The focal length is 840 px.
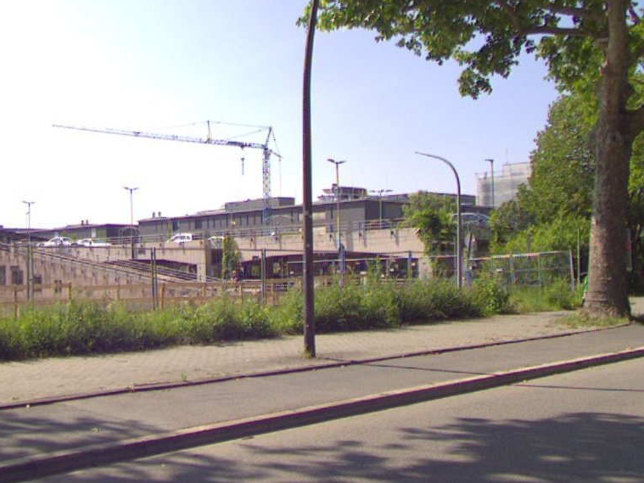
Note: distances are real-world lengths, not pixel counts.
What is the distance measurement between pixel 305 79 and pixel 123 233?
207 feet

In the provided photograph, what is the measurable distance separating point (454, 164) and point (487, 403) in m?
16.7

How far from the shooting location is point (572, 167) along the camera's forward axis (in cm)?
5528

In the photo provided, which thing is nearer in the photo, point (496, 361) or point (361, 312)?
point (496, 361)

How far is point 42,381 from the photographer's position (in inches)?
395

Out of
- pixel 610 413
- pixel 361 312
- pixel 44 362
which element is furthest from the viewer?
pixel 361 312

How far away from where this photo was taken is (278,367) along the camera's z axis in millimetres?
12172

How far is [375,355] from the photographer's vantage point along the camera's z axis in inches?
550

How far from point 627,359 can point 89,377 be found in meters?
9.53

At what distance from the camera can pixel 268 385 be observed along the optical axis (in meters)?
10.5

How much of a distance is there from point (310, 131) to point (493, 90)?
19.8 metres

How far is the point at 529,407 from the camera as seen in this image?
10018 millimetres

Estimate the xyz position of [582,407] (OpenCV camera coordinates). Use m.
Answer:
(2.75, 1.76, 10.14)

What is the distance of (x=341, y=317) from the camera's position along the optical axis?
19.5 meters

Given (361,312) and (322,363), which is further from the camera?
(361,312)

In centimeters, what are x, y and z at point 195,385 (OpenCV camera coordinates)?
(-155, 172, 1032)

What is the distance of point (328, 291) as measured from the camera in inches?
808

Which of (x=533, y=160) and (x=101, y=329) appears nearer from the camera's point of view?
(x=101, y=329)

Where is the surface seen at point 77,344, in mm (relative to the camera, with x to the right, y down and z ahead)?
(-3992, 1640, 13443)

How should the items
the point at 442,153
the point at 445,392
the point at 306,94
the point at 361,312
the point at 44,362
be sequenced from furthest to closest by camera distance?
1. the point at 442,153
2. the point at 361,312
3. the point at 306,94
4. the point at 44,362
5. the point at 445,392

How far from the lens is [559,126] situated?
57.0 meters

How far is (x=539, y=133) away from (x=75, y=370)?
167ft

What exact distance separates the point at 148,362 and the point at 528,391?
5118 mm
